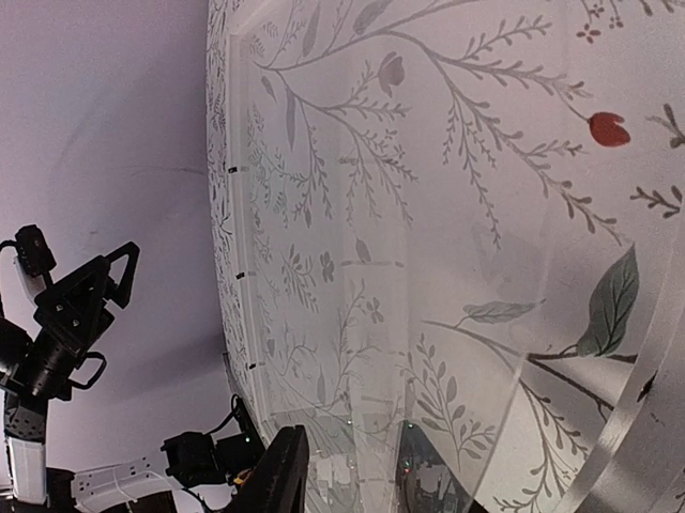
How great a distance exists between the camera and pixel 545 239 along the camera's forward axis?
0.262 feet

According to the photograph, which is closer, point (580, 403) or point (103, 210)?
point (580, 403)

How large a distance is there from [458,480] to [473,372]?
0.052m

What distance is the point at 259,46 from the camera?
23.6cm

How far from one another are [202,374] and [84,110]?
21.44 inches

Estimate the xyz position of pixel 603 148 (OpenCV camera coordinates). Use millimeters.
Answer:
(55, -23, 62)

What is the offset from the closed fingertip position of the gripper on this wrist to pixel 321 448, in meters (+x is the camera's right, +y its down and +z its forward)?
(-0.019, 0.097, 0.161)

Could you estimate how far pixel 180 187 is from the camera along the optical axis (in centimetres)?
55.3

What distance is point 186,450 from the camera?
0.479 meters

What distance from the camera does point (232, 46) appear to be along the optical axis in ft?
0.965

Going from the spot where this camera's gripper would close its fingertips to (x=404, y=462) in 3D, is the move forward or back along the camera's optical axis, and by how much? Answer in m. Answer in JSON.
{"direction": "forward", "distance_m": 0.059}

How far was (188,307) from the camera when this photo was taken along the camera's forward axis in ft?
2.048

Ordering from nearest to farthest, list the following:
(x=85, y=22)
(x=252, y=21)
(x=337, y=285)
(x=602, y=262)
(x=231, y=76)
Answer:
(x=602, y=262) → (x=337, y=285) → (x=252, y=21) → (x=231, y=76) → (x=85, y=22)

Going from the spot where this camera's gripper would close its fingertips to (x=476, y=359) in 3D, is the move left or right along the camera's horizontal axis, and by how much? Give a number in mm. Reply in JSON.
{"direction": "right", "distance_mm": 40}

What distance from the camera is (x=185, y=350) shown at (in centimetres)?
64.9

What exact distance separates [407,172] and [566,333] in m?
0.074

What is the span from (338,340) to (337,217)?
0.067 meters

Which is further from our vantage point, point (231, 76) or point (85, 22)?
point (85, 22)

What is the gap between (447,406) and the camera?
0.397ft

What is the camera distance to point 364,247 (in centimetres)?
15.6

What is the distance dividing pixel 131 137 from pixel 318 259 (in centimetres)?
46.7

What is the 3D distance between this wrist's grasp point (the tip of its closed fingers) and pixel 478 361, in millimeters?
46

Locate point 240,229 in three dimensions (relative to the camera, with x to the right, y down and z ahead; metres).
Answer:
(-0.093, -0.023, 0.318)

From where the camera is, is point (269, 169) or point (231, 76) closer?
point (269, 169)

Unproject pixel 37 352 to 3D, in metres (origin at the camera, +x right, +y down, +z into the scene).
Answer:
(-0.329, 0.105, 0.286)

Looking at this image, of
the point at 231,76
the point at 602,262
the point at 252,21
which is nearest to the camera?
the point at 602,262

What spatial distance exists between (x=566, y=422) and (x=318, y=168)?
15.5 cm
